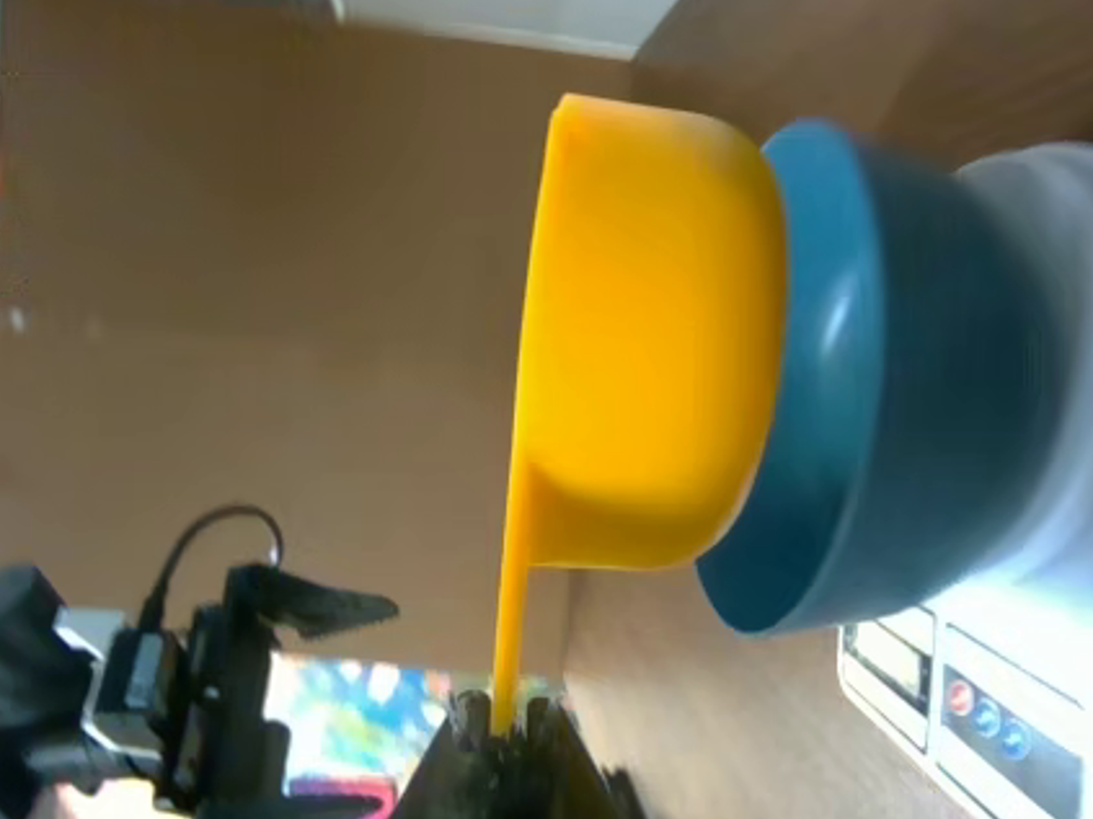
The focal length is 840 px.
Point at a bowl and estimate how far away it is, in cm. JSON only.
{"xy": [908, 435], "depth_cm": 20.5}
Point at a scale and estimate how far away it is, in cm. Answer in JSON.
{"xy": [1006, 678], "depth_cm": 26.5}
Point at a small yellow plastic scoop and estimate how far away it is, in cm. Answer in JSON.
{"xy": [657, 275], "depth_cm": 10.0}
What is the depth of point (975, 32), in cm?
35.0
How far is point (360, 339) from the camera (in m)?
1.069
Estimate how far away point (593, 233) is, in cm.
10.0
